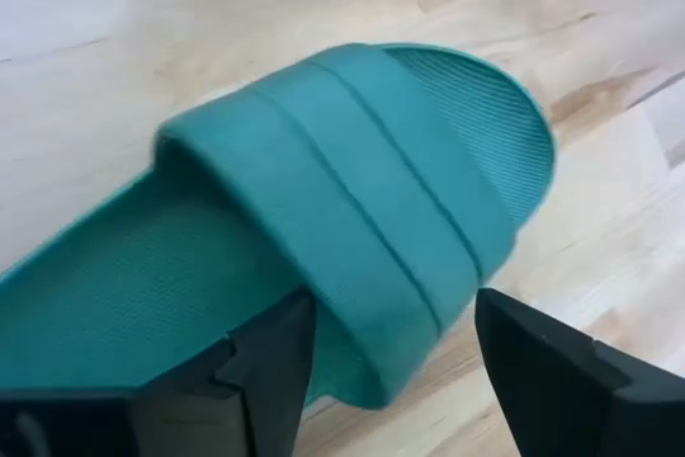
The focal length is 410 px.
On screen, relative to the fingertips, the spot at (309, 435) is lower.
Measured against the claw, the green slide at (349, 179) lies left.
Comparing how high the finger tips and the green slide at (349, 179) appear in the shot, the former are lower.
